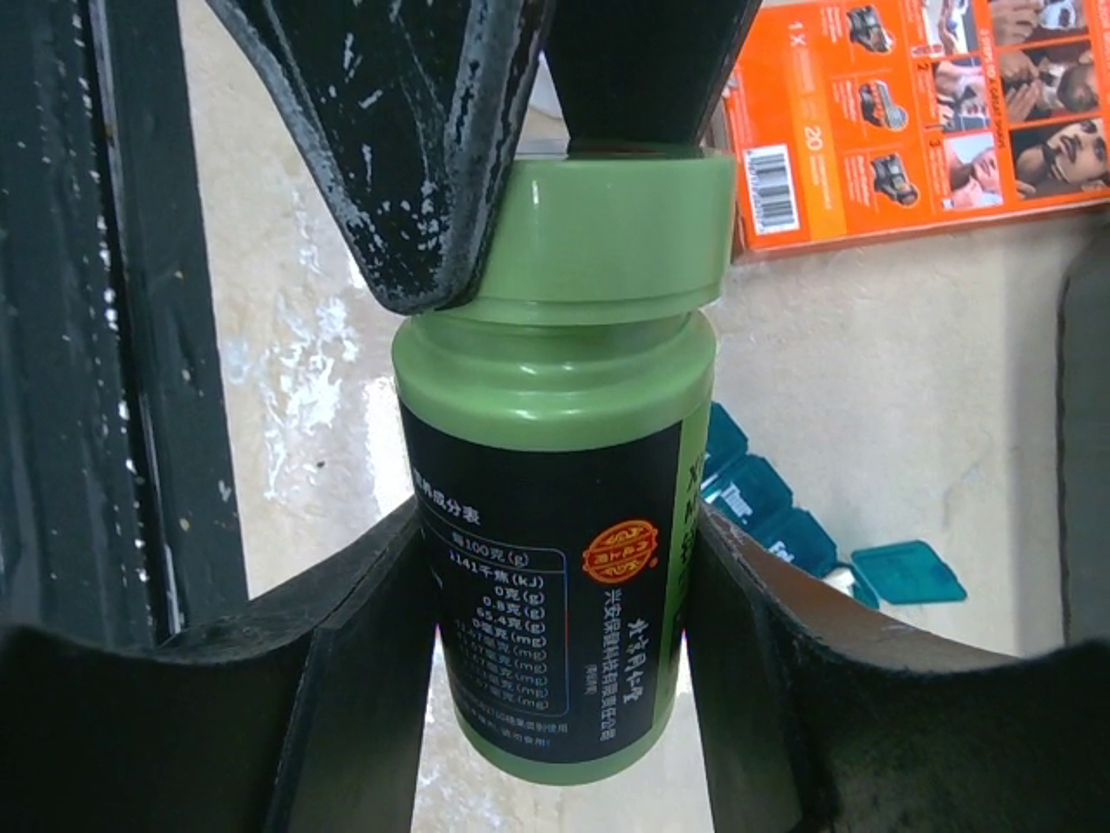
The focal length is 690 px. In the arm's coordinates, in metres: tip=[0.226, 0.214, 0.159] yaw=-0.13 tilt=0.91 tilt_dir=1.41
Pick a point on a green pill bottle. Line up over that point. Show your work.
Green pill bottle: at (552, 394)
Where the gripper would land: (562, 509)
Gap right in the image ≈ -0.003 m
Gap up in the image ≈ 0.020 m
Image right, in the arm's axes = (cos(yaw), sin(yaw)) = (cos(-0.13), sin(-0.13)) = (0.992, -0.130)
Image up, in the arm's axes = (-sin(yaw), cos(yaw)) = (0.130, 0.992)
Move = gap right · image right + gap up · image up = -0.003 · (0.992, -0.130) + 0.020 · (0.130, 0.992) = (0.000, 0.020) m
Goal = tip + move = (0.226, 0.214) + (0.000, 0.020) = (0.226, 0.234) m
Distance to move = √(0.000² + 0.020²) = 0.02000 m
Lined up before moving (within 0.02 m)? 0.02000 ≥ 0.02, so no
